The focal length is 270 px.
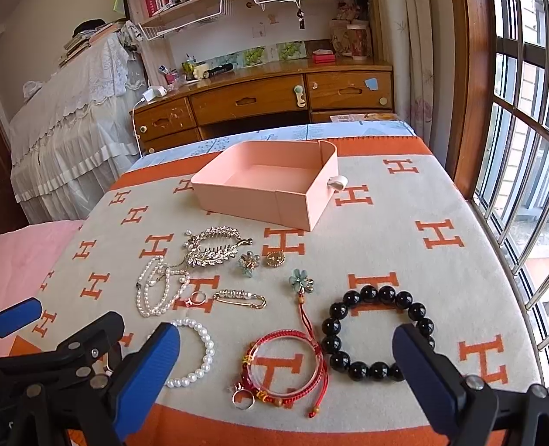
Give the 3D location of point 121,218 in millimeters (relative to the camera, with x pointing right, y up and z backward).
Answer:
(-269, 14, -414)

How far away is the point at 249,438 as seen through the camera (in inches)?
5.55

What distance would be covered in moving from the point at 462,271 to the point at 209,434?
0.264m

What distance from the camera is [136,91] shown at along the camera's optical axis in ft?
3.905

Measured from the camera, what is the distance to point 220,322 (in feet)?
0.733

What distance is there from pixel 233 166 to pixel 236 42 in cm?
129.1

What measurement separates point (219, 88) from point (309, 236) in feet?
3.091

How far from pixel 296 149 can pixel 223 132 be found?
2.910 feet

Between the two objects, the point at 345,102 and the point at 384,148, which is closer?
the point at 384,148

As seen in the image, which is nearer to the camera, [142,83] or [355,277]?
[355,277]

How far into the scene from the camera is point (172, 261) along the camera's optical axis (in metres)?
0.300

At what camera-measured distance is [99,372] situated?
0.643ft

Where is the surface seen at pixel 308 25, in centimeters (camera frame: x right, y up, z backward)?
(16.6, 108.7, -115.5)

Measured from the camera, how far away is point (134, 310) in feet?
0.827

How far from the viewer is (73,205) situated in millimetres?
1362

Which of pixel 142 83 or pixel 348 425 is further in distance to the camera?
pixel 142 83

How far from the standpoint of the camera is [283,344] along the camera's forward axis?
197mm
